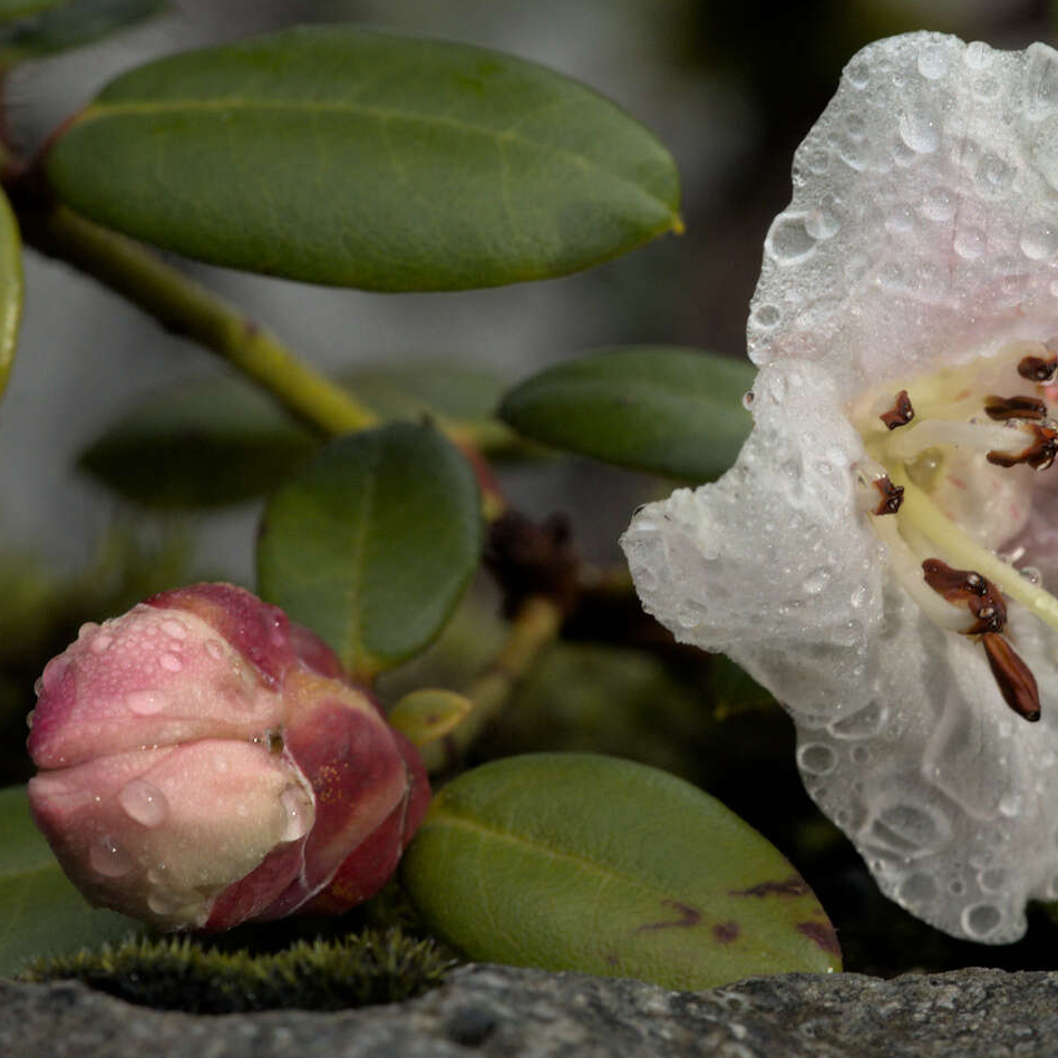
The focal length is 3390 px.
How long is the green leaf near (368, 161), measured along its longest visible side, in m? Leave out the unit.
0.031
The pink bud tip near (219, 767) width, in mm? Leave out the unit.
18
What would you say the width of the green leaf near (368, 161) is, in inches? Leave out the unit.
0.5
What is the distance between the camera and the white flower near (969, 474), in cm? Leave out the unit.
16.6
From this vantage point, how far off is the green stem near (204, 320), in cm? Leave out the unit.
19.0
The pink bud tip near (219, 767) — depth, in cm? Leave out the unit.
15.0
